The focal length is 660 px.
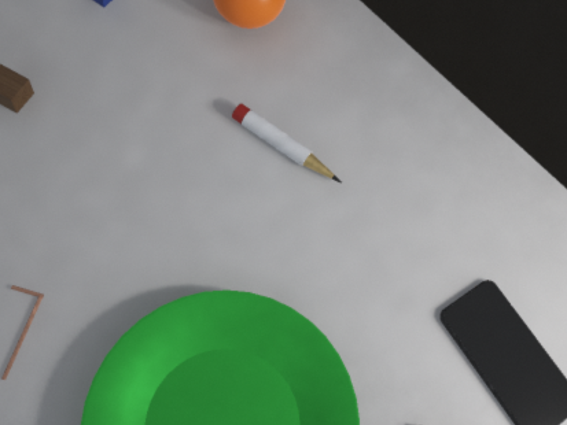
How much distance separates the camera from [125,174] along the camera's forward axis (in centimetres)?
67.5

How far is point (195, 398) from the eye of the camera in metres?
0.602

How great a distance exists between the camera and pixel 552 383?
2.126ft

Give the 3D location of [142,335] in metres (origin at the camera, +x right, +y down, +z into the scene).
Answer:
(-0.125, 0.109, 0.599)

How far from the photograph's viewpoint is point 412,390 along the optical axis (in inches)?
24.99

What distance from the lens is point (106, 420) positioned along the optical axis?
0.573 m

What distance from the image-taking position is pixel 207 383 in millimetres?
608

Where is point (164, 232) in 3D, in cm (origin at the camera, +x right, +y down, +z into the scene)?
(-11.7, 2.0, 65.9)

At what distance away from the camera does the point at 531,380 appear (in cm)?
64.6

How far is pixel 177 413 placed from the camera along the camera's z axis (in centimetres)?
59.5

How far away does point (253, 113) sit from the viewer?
702 millimetres

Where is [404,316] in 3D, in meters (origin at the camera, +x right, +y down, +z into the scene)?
(0.121, 0.104, 0.661)
